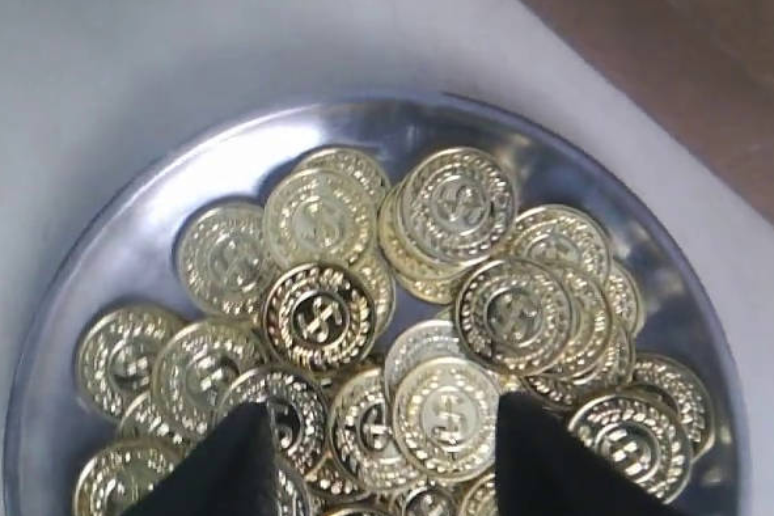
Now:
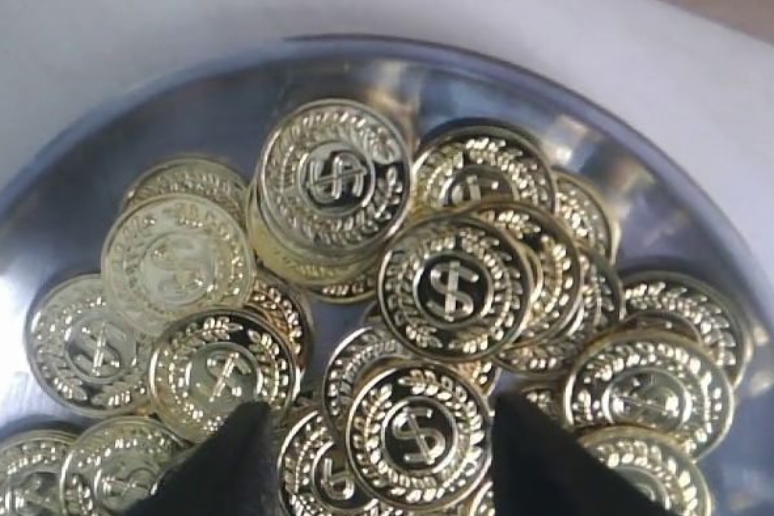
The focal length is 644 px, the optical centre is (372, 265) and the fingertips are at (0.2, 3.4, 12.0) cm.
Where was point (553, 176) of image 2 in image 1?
[611, 262]
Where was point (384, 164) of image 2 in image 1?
[498, 208]
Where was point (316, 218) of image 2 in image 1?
[435, 227]
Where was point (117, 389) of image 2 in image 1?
[234, 298]
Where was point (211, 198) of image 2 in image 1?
[363, 184]
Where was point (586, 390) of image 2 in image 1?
[586, 426]
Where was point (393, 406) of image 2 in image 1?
[437, 388]
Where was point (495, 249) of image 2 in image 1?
[555, 296]
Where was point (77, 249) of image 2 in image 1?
[253, 183]
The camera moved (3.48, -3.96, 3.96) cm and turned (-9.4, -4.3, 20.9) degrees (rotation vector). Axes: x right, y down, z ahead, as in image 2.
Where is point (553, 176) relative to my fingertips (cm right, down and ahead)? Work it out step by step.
Same point in image 1: (611, 262)
Lens distortion: small
Corrected for the turn = (611, 262) rotated by (9.4, 4.3, -20.9) degrees = (636, 56)
Parallax in y = 56 - 176 = -120 px
Pixels from centre = 56 - 265 = -209 px
Depth = (focal length · move down - pixels from centre · move ahead) / parallax = (644 · (-3.96) - (-209) · 3.96) / (-120) = (-2550.24 - (-827.64)) / (-120) = -1722.6 / (-120) = 14.4 cm
Right of the camera = (x - centre x) · depth / focal length = (553 - 372) · 14.4 / 644 = 4.0 cm
Down from the camera = (y - centre y) · depth / focal length = (176 - 265) · 14.4 / 644 = -2.0 cm
From the fingertips = (right, down, depth) - fingertips = (4.0, -2.0, 14.4) - (0.2, 3.4, 12.0) = (3.8, -5.4, 2.4) cm
Between the fingers? no
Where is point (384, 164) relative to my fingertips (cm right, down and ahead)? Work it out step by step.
Same point in image 1: (498, 208)
Lens distortion: small
Corrected for the turn = (498, 208) rotated by (9.4, 4.3, -20.9) degrees = (503, 46)
Parallax in x = 503 - 384 = 119 px
Pixels from centre = 503 - 372 = 131 px
Depth = (focal length · move right - pixels from centre · move ahead) / parallax = (644 · 3.48 - 131 · 3.96) / 119 = (2241.12 - 518.76) / 119 = 1722.36 / 119 = 14.5 cm
Right of the camera = (x - centre x) · depth / focal length = (384 - 372) · 14.5 / 644 = 0.3 cm
Down from the camera = (y - centre y) · depth / focal length = (164 - 265) · 14.5 / 644 = -2.3 cm
From the fingertips = (right, down, depth) - fingertips = (0.3, -2.3, 14.5) - (0.2, 3.4, 12.0) = (0.1, -5.7, 2.5) cm
Between the fingers? no
